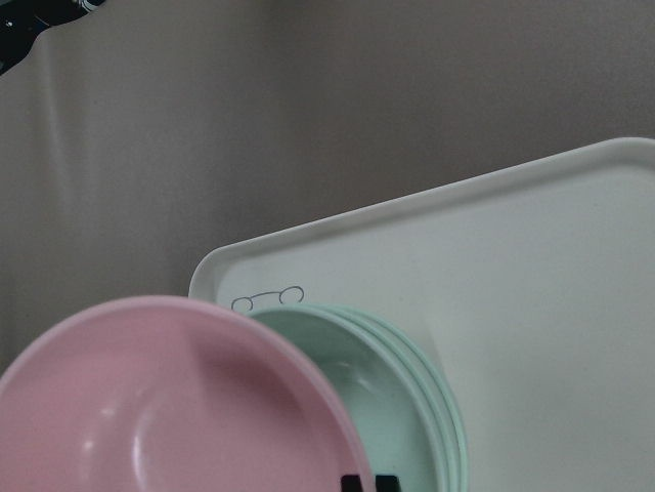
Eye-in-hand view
* **distance between the spot at pixel x=585, y=411 and the pink bowl near x=175, y=401:** 190 mm
* **lens-to-pink bowl near x=175, y=401 distance:** 204 mm
* **the spot at pixel x=119, y=115 depth from viewpoint:** 425 mm
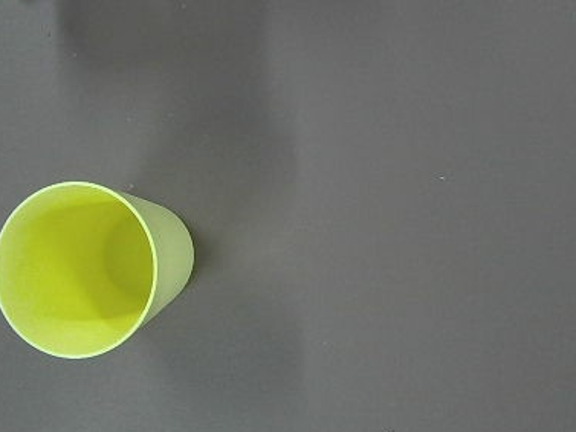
* **distance between the spot at pixel x=240, y=180 and the spot at pixel x=405, y=148:** 89 mm
* **lens-to-spot at pixel x=200, y=23 distance:** 381 mm
* **the yellow cup near x=89, y=267 depth from viewpoint:** 376 mm
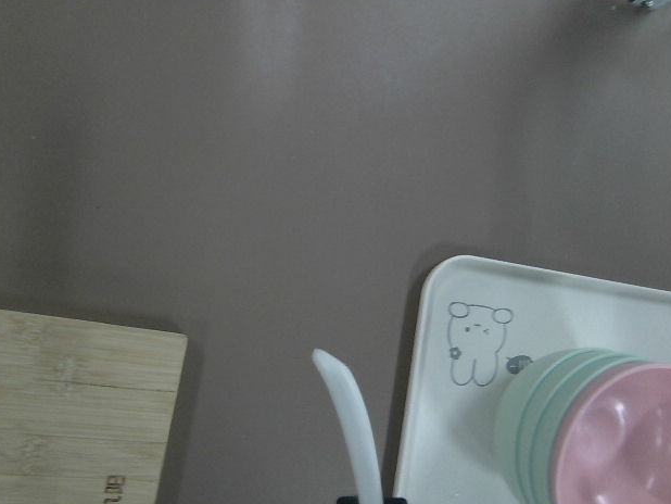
* **distance between the spoon near x=353, y=425 and the spot at pixel x=511, y=303:** 297 mm
* **lens-to-spoon near x=353, y=425 distance:** 159 mm
* **the spot at pixel x=129, y=314 depth from viewpoint:** 321 mm
